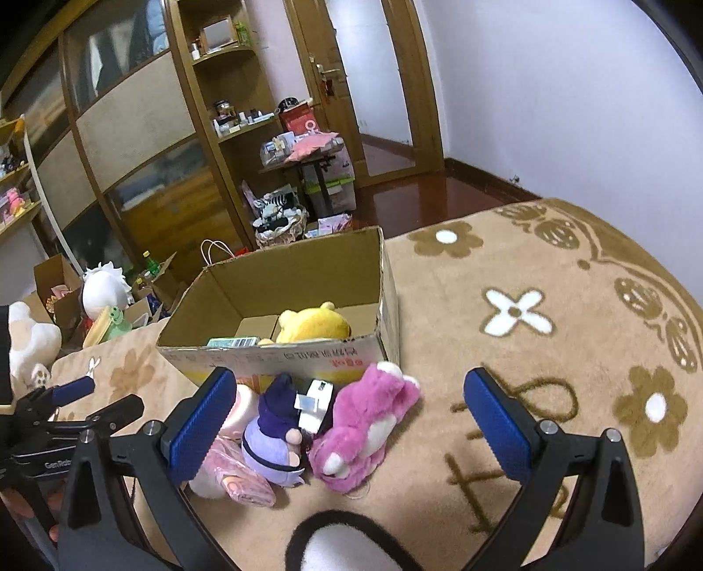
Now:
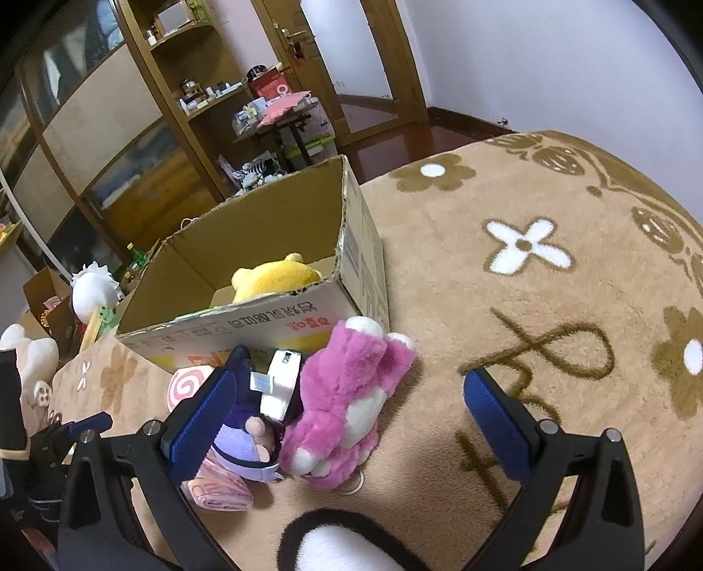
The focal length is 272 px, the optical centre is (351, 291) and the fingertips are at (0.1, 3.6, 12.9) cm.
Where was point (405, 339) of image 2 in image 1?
[414, 380]
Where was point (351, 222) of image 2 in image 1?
[385, 290]
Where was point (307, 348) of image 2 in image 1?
[339, 381]
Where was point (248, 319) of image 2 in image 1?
[301, 354]
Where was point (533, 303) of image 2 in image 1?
[515, 360]
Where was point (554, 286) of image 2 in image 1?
[534, 348]
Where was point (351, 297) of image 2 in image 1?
[384, 348]
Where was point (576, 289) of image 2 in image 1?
[552, 350]
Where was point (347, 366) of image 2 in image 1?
[375, 395]
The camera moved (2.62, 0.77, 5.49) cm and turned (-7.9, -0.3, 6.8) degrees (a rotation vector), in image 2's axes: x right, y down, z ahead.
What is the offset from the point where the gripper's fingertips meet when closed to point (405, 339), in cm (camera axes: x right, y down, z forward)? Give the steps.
In image 1: (414, 380)
Lens distortion: too large to triangulate
Estimated depth ≈ 16.1 cm
Right of the camera = (x − centre x) × depth / focal length = (405 − 351) × 16.1 / 272 = 3.2 cm
Down from the camera = (y − centre y) × depth / focal length = (339 − 291) × 16.1 / 272 = 2.8 cm
Offset = (right, down, depth) − fingertips = (3.2, 2.8, 16.1) − (0.1, 3.6, 12.9) = (3.1, -0.8, 3.2) cm
Would the fingertips close on that exact spot? no
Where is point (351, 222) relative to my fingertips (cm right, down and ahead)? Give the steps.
In image 1: (385, 290)
Lens distortion: small
With the camera's turn undone = (385, 290) rotated by (7.9, 0.3, -6.8) degrees = (384, 248)
Disparity in x = 384 − 351 = 33 px
Pixels from centre = 384 − 351 = 33 px
Depth = (focal length × move right − pixels from centre × move ahead) / disparity = (272 × 2.62 − 33 × 5.49) / 33 = (712.64 − 181.17) / 33 = 531.47 / 33 = 16.1 cm
Right of the camera = (x − centre x) × depth / focal length = (351 − 351) × 16.1 / 272 = 0.0 cm
Down from the camera = (y − centre y) × depth / focal length = (222 − 291) × 16.1 / 272 = -4.1 cm
Offset = (right, down, depth) − fingertips = (0.0, -4.1, 16.1) − (0.1, 3.6, 12.9) = (-0.1, -7.7, 3.2) cm
Would the fingertips close on that exact spot? no
